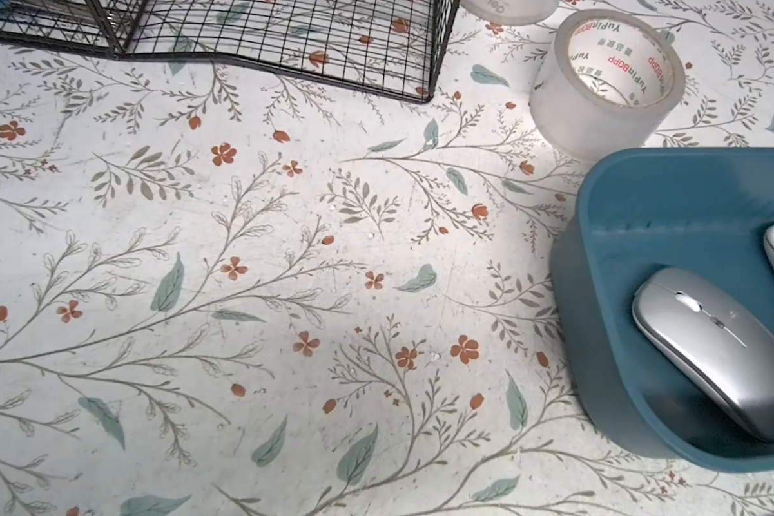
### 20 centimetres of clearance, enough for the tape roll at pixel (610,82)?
Yes.

